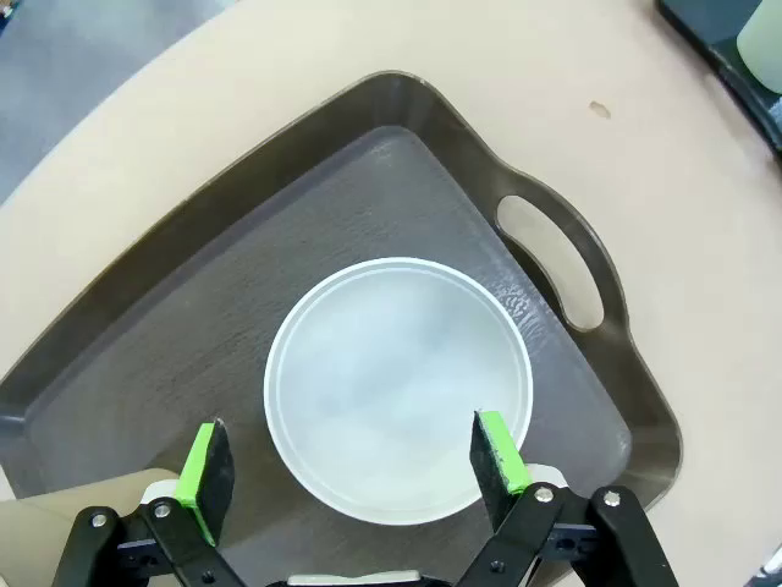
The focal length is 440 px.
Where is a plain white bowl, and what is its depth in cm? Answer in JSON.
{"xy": [398, 387], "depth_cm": 22.5}
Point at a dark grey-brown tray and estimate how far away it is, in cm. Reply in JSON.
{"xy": [148, 368], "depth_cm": 24.6}
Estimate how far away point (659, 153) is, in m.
0.244
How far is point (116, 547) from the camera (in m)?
0.079
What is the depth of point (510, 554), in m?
0.076
